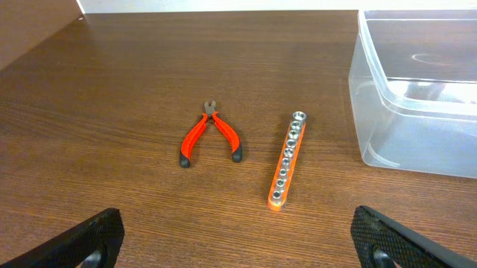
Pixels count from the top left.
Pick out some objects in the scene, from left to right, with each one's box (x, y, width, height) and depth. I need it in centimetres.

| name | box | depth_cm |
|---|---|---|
| red pliers | [180, 100, 62, 68] | 28.3 |
| orange socket holder strip | [268, 123, 38, 88] | 22.8 |
| clear plastic bin | [349, 10, 128, 168] | 33.8 |

